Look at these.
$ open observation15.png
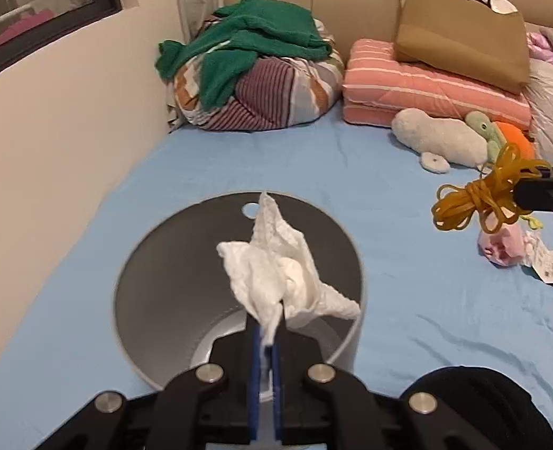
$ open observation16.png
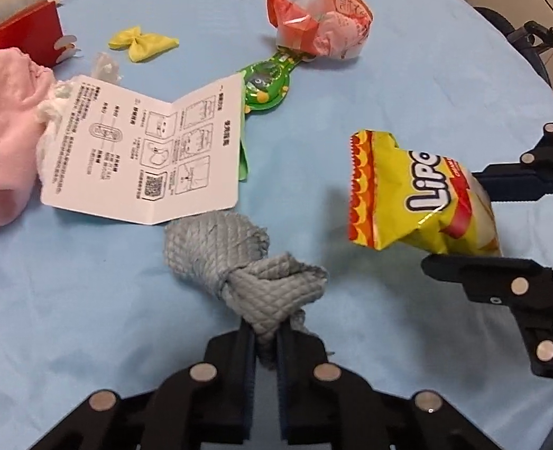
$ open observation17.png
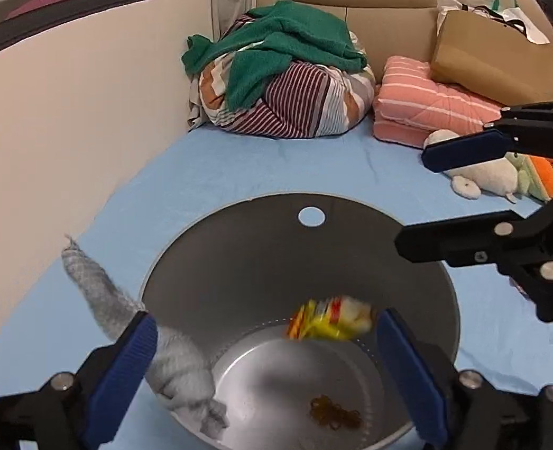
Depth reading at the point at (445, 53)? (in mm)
750
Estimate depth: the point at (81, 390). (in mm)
71
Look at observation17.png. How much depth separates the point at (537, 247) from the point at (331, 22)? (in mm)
912
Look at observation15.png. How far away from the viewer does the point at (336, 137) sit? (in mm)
934
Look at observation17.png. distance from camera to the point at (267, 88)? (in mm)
899
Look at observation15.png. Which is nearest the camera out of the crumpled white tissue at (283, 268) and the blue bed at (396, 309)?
crumpled white tissue
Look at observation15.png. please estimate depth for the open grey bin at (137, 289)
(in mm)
302
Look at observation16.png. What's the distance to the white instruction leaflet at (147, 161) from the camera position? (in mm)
187
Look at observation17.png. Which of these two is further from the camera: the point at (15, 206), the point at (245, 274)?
point at (15, 206)
